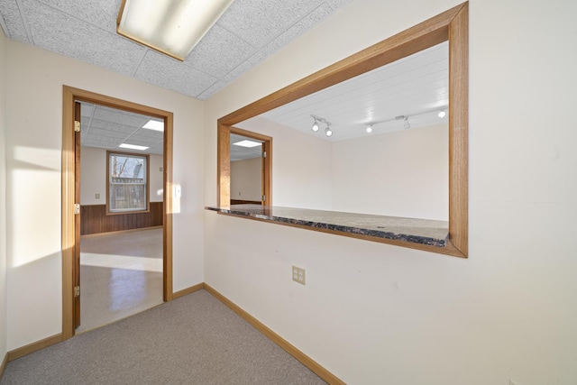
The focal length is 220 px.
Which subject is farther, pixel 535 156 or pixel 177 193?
pixel 177 193

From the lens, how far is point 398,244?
1.08 metres

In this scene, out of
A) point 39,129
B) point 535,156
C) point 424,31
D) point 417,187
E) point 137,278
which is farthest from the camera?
point 417,187

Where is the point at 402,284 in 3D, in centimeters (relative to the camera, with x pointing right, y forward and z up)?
(59, 111, -47)

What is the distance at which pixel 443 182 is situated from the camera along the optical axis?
3.53 meters

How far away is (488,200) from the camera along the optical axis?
86 cm

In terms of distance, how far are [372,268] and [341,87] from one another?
6.08 feet

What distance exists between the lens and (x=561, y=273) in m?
0.74

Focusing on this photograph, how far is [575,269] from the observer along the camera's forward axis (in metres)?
0.71

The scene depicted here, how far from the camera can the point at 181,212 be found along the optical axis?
8.46 feet

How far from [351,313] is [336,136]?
11.8 feet

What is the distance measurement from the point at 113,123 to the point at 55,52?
209 cm

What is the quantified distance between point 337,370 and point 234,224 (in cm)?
149

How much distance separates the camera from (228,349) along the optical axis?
1743mm

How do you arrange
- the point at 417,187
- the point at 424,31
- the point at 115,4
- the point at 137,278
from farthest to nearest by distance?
the point at 417,187
the point at 137,278
the point at 115,4
the point at 424,31

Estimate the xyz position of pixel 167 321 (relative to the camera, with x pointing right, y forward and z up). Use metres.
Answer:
(-1.19, 2.11, -1.26)

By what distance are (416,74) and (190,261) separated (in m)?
3.15

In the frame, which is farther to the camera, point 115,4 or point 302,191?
point 302,191

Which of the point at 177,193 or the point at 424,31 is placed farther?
the point at 177,193

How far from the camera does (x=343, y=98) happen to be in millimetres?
2537

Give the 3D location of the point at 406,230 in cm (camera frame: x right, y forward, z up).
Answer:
(53, 98, -17)

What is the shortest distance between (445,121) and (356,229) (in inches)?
135

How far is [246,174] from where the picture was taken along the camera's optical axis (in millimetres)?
7676
